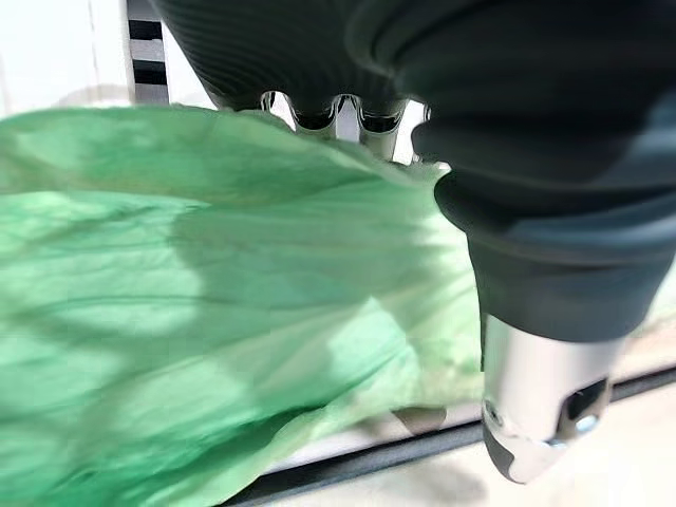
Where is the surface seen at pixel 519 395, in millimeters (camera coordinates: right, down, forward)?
(38, 27, 73)

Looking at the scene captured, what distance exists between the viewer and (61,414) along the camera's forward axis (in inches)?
3.50

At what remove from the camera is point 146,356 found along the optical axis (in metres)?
0.096

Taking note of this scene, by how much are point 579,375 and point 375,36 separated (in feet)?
0.241

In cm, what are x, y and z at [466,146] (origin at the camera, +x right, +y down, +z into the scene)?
(2.0, -2.1, 5.5)

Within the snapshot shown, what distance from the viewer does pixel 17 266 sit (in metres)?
0.096

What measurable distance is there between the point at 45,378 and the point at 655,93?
0.460 ft

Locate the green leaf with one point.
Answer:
(212,305)

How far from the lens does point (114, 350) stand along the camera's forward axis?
0.095 m

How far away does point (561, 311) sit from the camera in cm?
5.9

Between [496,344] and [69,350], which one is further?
[69,350]

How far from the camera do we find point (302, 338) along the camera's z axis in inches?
4.04

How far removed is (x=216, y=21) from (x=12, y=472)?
0.384 feet

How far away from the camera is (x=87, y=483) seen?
86 millimetres

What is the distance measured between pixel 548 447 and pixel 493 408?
0.014m

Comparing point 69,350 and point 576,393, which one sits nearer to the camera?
point 576,393

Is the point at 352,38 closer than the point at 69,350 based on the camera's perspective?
Yes

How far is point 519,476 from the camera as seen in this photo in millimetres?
86
